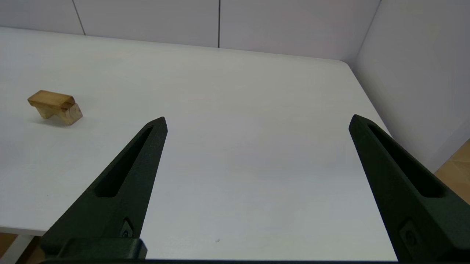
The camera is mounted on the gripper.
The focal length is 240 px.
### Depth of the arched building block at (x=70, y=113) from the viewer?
382 millimeters

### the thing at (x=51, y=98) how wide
40 millimeters

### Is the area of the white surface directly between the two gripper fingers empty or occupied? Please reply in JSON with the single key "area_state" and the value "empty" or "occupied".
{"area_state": "empty"}

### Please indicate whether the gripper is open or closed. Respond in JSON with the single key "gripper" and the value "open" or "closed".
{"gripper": "open"}

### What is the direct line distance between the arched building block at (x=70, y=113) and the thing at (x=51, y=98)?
36 millimeters

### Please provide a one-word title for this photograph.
Workspace

